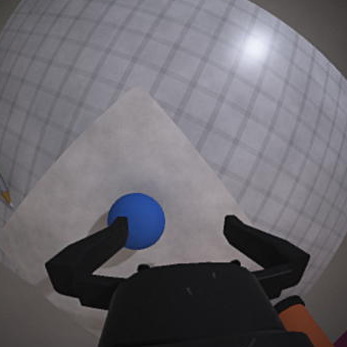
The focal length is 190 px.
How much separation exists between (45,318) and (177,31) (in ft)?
6.383

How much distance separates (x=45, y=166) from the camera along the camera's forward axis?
0.629 ft

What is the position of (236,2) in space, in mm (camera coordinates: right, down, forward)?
(92, -228, 169)

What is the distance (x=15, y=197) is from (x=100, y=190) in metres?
0.139

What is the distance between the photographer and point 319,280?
1.050 metres

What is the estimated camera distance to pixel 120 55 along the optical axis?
0.578 feet

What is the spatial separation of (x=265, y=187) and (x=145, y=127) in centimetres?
15.9

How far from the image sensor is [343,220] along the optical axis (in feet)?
0.771

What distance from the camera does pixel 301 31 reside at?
73.0 centimetres

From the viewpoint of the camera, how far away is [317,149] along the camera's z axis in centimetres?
20.9

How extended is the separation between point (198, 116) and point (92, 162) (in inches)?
4.98

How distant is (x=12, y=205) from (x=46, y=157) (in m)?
0.096

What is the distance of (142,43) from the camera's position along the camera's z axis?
0.175 m

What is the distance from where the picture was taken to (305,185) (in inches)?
8.49

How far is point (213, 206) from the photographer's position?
0.209m

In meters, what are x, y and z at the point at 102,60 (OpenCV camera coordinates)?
(-0.079, -0.129, 0.176)

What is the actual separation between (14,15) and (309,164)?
1.675ft

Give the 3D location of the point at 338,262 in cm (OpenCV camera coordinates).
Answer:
(142.0, 77.2, 103.9)
